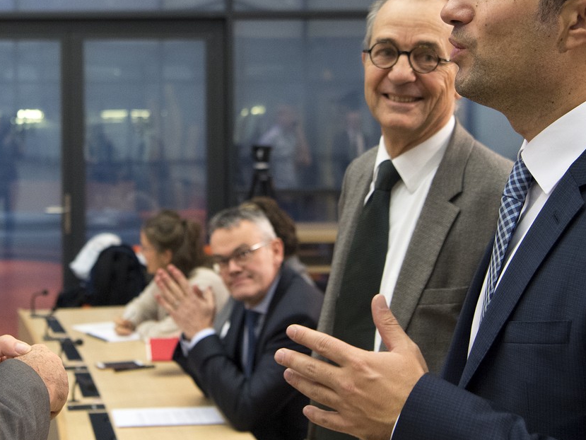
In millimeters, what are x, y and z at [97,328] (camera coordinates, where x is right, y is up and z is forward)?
(-1038, -577, 4894)

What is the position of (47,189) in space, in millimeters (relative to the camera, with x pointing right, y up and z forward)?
(-1932, 235, 7194)

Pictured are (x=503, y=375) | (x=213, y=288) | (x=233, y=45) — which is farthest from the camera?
(x=233, y=45)

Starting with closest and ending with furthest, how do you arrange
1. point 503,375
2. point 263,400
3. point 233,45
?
point 503,375, point 263,400, point 233,45

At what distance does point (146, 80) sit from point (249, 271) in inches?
165

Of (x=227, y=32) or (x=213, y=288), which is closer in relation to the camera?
(x=213, y=288)

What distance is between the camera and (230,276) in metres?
3.37

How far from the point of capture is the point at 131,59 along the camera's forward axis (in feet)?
23.6

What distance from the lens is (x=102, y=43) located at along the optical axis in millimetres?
7113

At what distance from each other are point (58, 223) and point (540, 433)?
6.45m

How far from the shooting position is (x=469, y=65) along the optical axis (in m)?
1.32

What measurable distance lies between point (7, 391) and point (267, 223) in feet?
7.81

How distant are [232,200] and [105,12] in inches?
68.7

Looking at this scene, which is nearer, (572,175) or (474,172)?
(572,175)

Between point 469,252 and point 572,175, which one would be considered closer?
point 572,175

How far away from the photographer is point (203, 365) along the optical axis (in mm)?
3149

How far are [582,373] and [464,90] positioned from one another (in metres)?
0.44

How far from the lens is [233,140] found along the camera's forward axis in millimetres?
7207

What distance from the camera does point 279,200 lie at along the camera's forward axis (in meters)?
7.32

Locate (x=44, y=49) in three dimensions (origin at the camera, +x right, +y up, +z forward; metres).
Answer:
(-1.92, 1.32, 7.07)

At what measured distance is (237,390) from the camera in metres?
2.96

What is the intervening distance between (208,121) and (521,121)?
6.05m

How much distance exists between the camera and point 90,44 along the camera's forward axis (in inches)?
280
